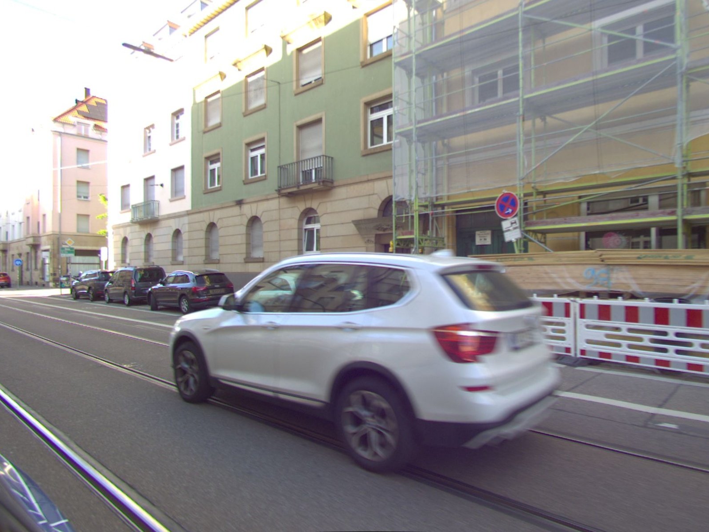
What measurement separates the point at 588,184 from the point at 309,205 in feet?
34.9

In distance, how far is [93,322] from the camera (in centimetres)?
1517

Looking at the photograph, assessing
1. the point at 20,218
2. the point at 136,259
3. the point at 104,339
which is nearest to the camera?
the point at 104,339

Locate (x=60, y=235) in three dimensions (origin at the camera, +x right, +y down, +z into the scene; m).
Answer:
(-28.56, -2.94, 44.39)

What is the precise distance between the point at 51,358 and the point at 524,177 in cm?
1154

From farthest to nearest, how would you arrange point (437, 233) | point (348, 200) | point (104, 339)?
point (348, 200), point (437, 233), point (104, 339)

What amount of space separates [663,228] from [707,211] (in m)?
1.57

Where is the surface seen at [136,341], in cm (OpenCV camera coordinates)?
(-512, 172, 1065)

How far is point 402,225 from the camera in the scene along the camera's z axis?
14404 mm

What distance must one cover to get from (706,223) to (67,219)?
50.8 metres

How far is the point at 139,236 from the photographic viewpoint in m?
29.8

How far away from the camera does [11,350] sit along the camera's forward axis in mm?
9401

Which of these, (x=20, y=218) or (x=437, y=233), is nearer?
(x=437, y=233)

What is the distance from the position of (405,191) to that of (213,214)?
40.8ft

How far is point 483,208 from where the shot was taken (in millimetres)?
12852

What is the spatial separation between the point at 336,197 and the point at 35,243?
43824 millimetres

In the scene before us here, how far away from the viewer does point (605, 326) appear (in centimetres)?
250

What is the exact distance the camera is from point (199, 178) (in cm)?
2443

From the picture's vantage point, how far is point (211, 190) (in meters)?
24.4

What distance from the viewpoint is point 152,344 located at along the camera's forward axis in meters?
10.2

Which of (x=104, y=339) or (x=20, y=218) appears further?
(x=20, y=218)

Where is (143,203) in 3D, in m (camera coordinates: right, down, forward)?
(-13.73, -3.96, 29.52)

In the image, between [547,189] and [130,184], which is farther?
[130,184]
